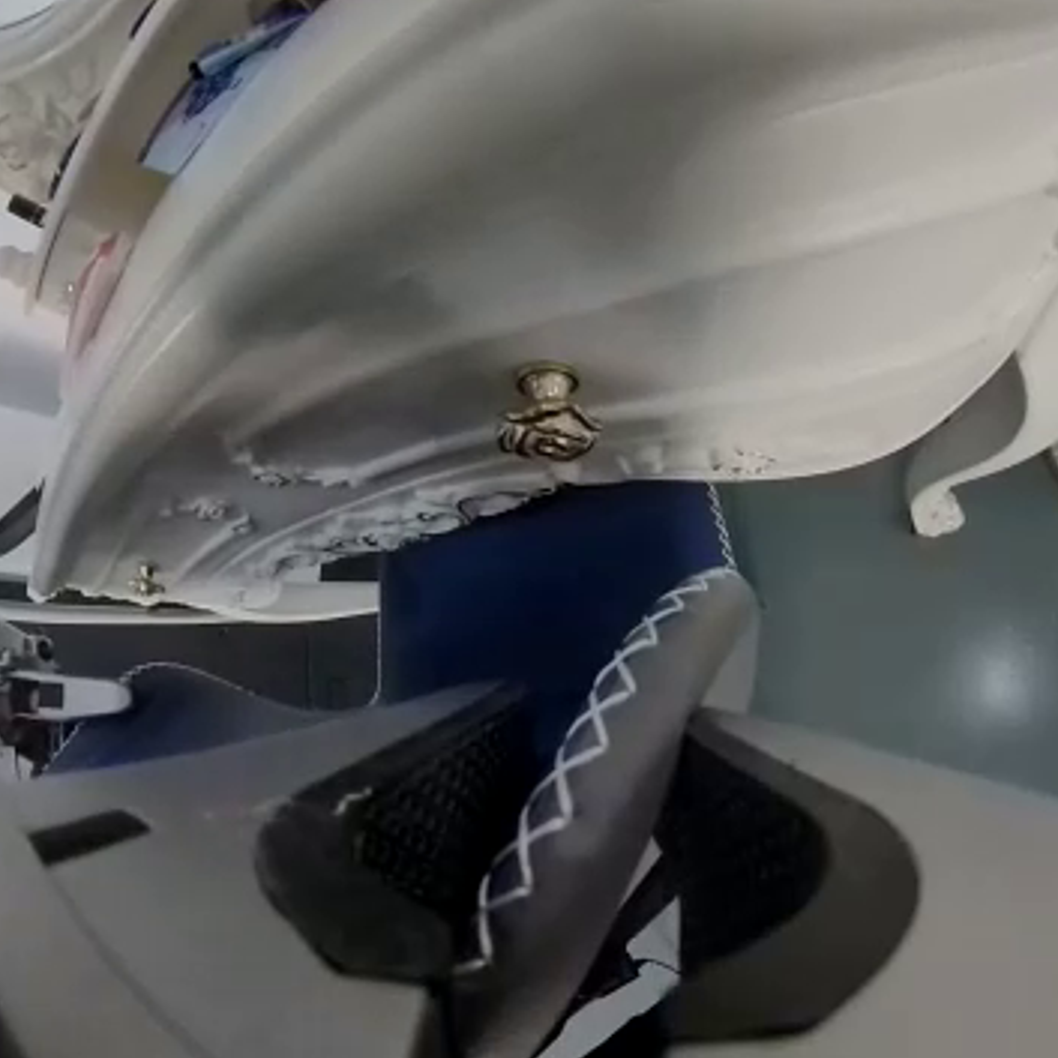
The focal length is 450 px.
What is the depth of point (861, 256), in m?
0.084
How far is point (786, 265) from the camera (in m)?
0.087
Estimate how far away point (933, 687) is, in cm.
55.2
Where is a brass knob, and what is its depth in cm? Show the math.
Position in the image: (549, 433)
Opposite edges: (528, 407), (599, 431)
Apparent size = √((599 − 528)² + (431 − 407)²) = 75 px
True size ≈ 2.2 cm
Distance from the camera = focal length × true size / apparent size = 450 × 2.2 / 75 = 13.2 cm
